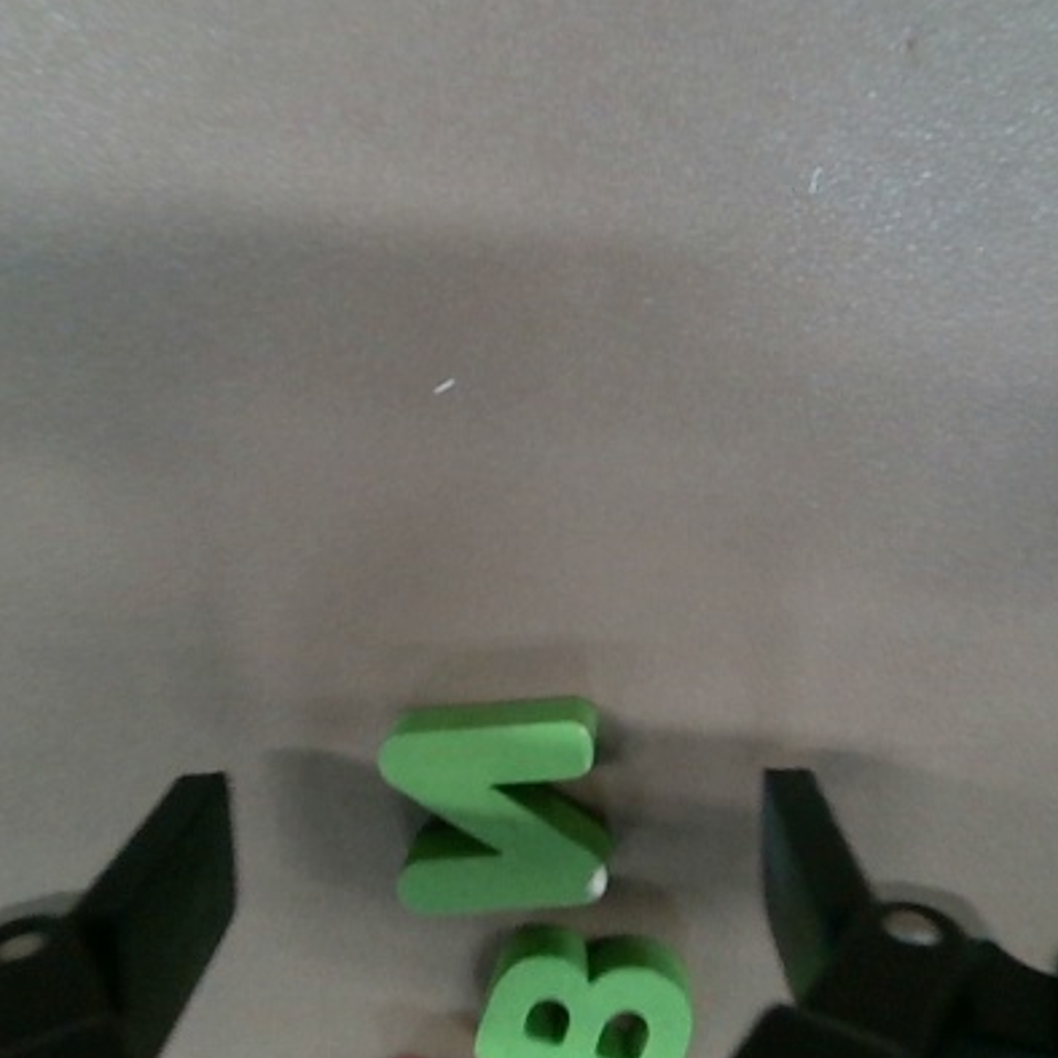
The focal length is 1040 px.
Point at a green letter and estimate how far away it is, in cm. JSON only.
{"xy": [514, 847], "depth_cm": 15.5}
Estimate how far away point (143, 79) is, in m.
0.147
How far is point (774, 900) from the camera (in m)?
0.142
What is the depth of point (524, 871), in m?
0.156
